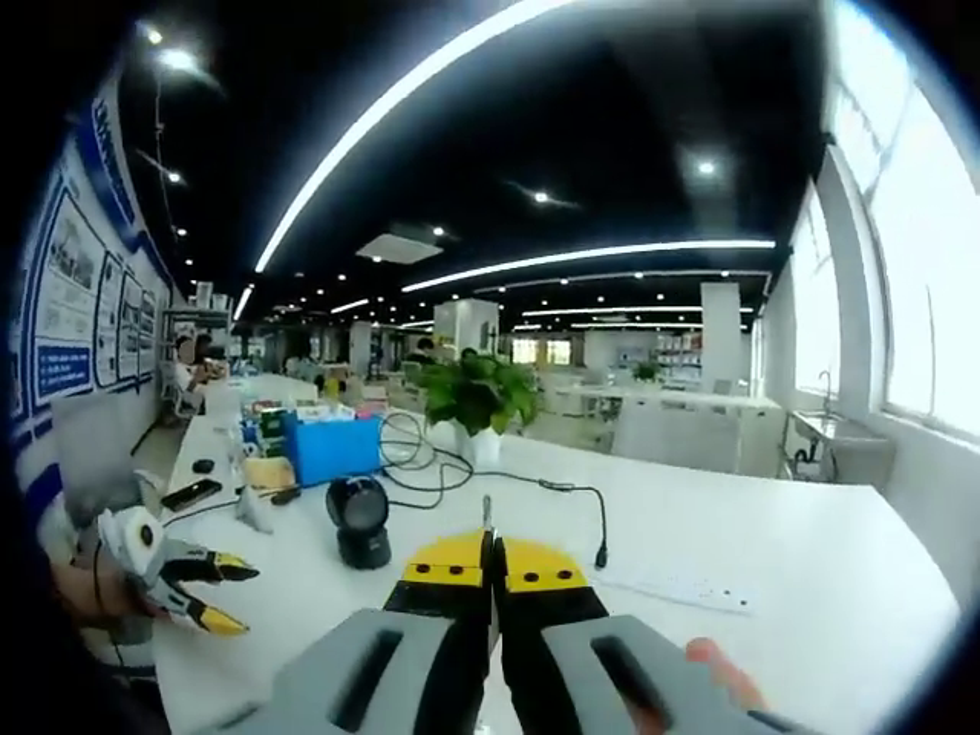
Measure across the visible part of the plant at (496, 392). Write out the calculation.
True span ~ 29.0 cm
Opposite edges: (427, 400), (535, 389)
Span in the image = sqrt((535 - 427)**2 + (400 - 389)**2) = 109 px
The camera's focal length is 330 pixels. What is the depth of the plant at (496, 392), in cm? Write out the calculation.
Depth = focal length * true span / span in the image = 330 * 29.0 / 109 = 87.8 cm
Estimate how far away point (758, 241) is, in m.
2.796
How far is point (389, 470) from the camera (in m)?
0.795
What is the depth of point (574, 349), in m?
4.740
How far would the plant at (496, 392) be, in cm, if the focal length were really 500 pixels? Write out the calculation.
Depth = focal length * true span / span in the image = 500 * 29.0 / 109 = 133.0 cm
